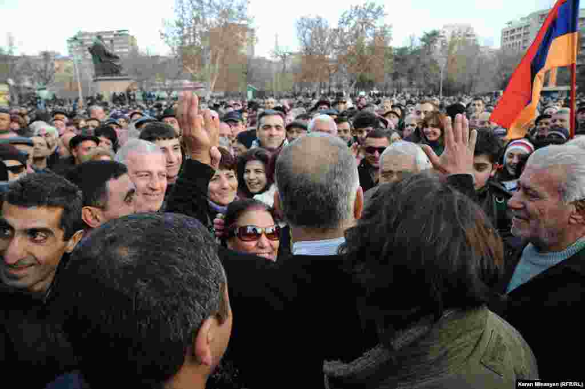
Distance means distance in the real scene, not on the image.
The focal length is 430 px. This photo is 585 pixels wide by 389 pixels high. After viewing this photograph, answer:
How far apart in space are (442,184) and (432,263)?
260 millimetres

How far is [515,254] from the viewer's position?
8.00 ft

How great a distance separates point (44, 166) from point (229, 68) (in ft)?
118

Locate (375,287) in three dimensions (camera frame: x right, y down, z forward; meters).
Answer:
(0.25, 0.28, 1.29)

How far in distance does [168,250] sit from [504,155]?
208 inches

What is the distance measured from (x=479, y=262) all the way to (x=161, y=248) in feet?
2.84

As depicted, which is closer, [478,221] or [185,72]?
[478,221]

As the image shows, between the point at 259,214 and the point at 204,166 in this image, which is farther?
the point at 259,214

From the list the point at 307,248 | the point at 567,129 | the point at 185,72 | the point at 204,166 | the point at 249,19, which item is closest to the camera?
the point at 307,248

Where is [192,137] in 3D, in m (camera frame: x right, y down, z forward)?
(-0.46, -0.27, 2.01)

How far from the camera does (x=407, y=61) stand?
63344 mm

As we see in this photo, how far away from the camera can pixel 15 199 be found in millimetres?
2002

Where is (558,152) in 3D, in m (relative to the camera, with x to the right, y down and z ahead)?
(1.34, -0.21, 2.18)

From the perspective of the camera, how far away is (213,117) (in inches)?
85.6

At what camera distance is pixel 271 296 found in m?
1.46

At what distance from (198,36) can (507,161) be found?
3037cm

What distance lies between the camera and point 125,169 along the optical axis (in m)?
2.59

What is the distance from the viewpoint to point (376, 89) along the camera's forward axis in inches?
2249

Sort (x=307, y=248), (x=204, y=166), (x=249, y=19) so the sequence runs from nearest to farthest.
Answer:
(x=307, y=248), (x=204, y=166), (x=249, y=19)

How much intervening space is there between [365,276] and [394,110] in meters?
10.9

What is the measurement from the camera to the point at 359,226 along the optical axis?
1402mm

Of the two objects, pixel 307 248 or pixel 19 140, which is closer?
pixel 307 248

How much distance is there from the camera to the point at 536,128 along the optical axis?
8320 millimetres
